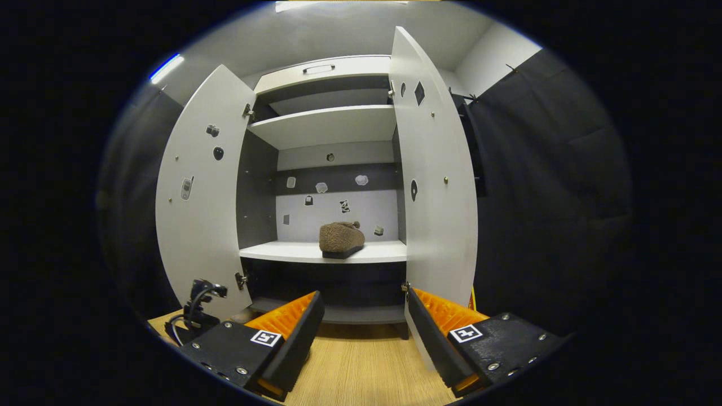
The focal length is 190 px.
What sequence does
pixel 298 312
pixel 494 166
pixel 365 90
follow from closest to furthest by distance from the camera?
pixel 298 312
pixel 365 90
pixel 494 166

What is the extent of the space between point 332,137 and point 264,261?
1.938ft

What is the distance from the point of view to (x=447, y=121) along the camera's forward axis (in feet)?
0.476

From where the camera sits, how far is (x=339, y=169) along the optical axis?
28.74 inches

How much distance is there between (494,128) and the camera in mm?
760

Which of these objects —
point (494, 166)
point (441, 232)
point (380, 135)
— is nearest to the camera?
point (441, 232)

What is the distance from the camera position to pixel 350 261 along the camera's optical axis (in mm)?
405

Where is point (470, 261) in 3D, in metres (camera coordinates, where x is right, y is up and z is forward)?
(0.093, -0.052, 0.126)

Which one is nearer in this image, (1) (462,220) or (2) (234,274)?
(1) (462,220)

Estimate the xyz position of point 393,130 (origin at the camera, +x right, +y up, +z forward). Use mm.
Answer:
(115, 317, 594)

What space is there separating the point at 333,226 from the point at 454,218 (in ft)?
0.948

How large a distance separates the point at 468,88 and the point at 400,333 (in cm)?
244.2

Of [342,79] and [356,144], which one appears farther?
[356,144]

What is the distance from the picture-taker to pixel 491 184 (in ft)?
2.697

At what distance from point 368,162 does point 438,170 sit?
1.857 ft

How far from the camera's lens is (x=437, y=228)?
7.95 inches

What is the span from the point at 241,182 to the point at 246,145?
0.476 ft

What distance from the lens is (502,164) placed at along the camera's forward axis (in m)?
0.746

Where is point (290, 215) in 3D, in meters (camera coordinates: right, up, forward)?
(-0.305, -0.038, 0.731)

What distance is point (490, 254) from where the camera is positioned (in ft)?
2.607

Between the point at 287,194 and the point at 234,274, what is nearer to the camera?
the point at 234,274

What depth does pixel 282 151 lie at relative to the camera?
0.729 metres

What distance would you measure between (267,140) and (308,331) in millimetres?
705
